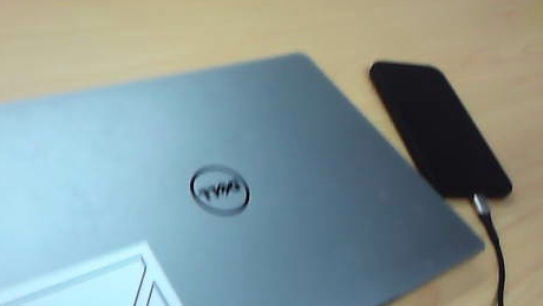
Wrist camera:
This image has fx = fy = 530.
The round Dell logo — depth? 35.1 cm
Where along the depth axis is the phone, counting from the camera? 46.7 cm
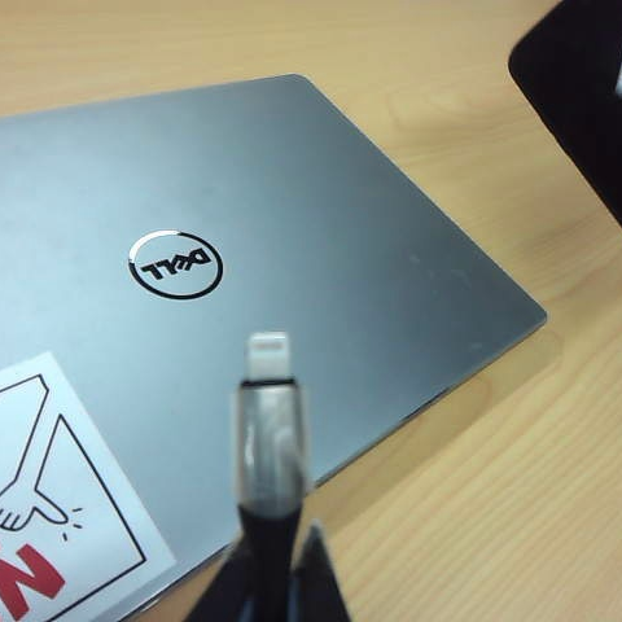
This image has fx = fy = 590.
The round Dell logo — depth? 26.1 cm
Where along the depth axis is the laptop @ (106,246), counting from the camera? 25.6 cm
